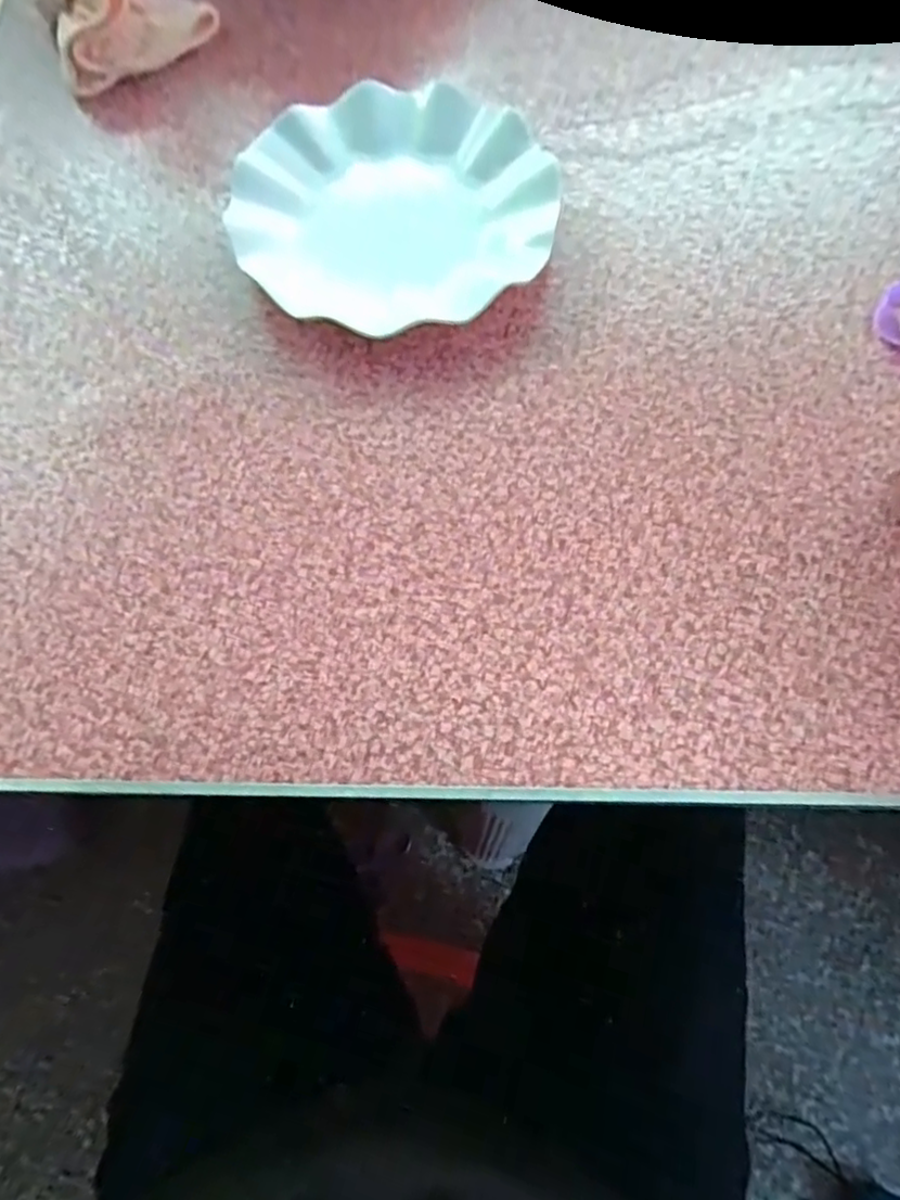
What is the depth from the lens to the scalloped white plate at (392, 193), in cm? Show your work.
Opposite edges: (223, 213), (560, 213)
Physical size across the view ≈ 19.6 cm
Size in the image = 560 - 223 = 337 px
Focal length ≈ 680 px
Distance = focal length · physical size / size in the image = 680 · 19.6 / 337 = 39.5 cm
